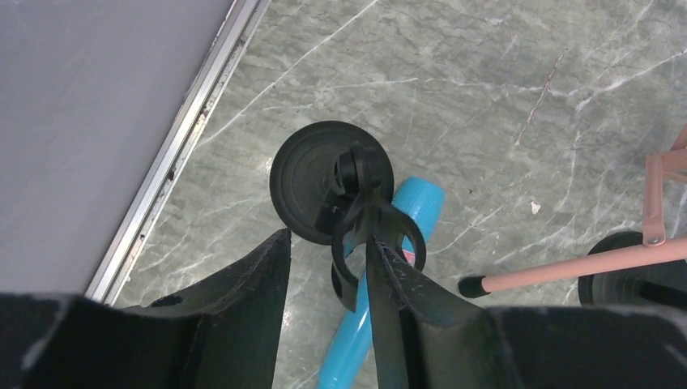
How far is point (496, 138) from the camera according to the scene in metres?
0.347

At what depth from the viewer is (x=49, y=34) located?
18.6cm

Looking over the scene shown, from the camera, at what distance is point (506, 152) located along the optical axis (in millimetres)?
347

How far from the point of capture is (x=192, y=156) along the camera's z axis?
328mm

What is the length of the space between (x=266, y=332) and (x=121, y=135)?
0.842 feet

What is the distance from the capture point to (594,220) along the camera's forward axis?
0.353 m

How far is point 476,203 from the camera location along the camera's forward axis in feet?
1.131

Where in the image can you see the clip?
[369, 214]

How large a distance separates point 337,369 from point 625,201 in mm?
333

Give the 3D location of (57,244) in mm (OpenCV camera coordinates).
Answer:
(-223, 37, 271)

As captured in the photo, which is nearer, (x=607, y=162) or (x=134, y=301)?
(x=134, y=301)

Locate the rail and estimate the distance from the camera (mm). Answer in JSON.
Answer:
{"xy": [186, 138], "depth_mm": 330}

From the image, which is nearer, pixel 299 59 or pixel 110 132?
pixel 110 132

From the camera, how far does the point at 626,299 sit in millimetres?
335

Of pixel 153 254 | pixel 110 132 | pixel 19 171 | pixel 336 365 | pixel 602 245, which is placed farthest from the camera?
pixel 602 245

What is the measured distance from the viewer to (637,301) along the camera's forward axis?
33.5 centimetres

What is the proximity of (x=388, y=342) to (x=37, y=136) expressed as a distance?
0.799 ft

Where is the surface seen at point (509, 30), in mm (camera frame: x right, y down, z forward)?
(168, -167, 349)

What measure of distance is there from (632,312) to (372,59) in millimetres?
338
